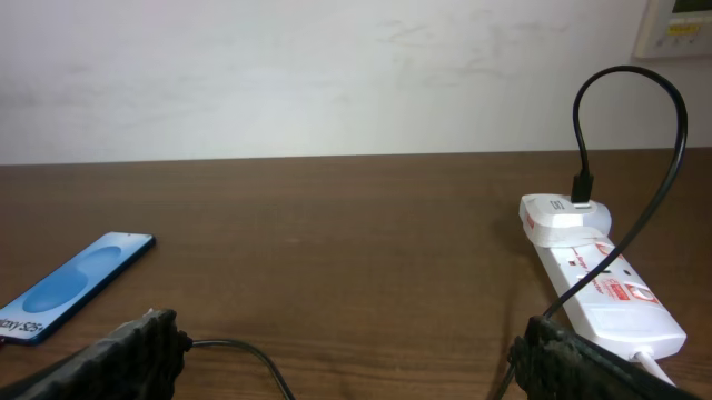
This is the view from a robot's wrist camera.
How deep is the phone at (38, 311) relative to the fingertips, in the gripper's pointing direction?
a) 7.5 inches
b) 1.7 inches
c) 3.6 inches
=> a
Can you confirm the phone at (38, 311) lies to the right of the end effector?
a) Yes
b) No
=> b
